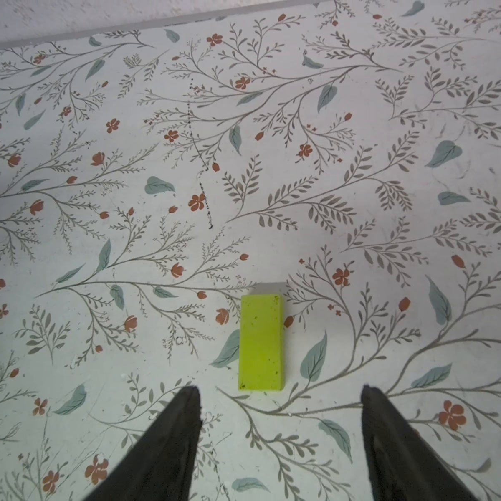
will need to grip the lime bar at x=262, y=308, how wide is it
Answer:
roughly 0.030 metres
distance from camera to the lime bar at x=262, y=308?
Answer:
roughly 0.201 metres
